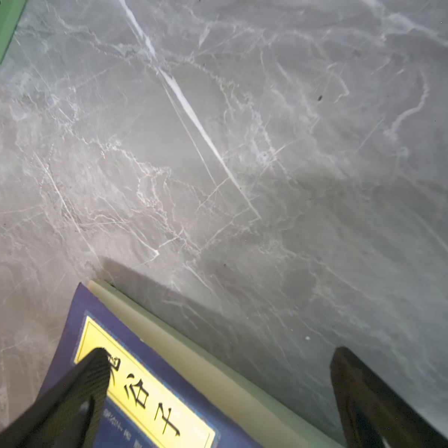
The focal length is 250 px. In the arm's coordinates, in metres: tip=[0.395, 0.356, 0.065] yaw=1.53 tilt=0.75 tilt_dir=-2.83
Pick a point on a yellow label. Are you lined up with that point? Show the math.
Yellow label: at (143, 398)
Where the gripper would land if lowered straight down: (242, 335)
Error right in the picture ≈ -0.047 m
Error up in the picture ≈ -0.027 m
Picture right, in the arm's axes = (cos(yaw), sin(yaw)) = (cos(1.53), sin(1.53)) = (0.041, 0.999)
Picture up, in the arm's axes = (-sin(yaw), cos(yaw)) = (-0.999, 0.041)
Move = error right * picture right + error up * picture up = -0.047 * (0.041, 0.999) + (-0.027) * (-0.999, 0.041) = (0.025, -0.048) m
Target = tip + move = (0.395, 0.356) + (0.025, -0.048) = (0.420, 0.308) m
Length of the move = sqrt(0.025^2 + (-0.048)^2) = 0.054 m
Lined up (within 0.02 m)? 0.054 >= 0.02, so no
